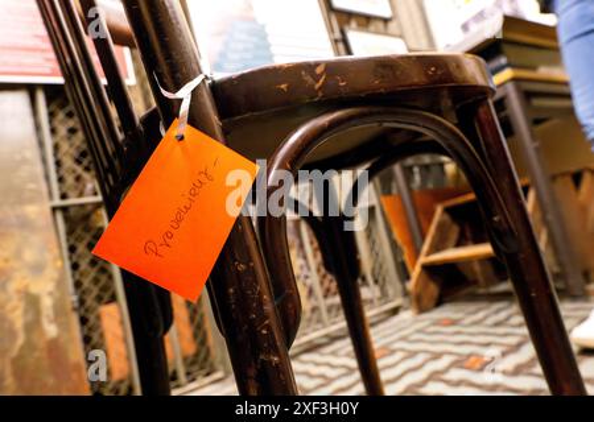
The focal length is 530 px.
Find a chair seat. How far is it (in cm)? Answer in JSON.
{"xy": [334, 89], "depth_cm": 58.0}
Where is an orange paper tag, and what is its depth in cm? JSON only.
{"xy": [177, 212], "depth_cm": 52.0}
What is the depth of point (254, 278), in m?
0.51
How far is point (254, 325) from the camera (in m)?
0.50
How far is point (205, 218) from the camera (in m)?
0.52
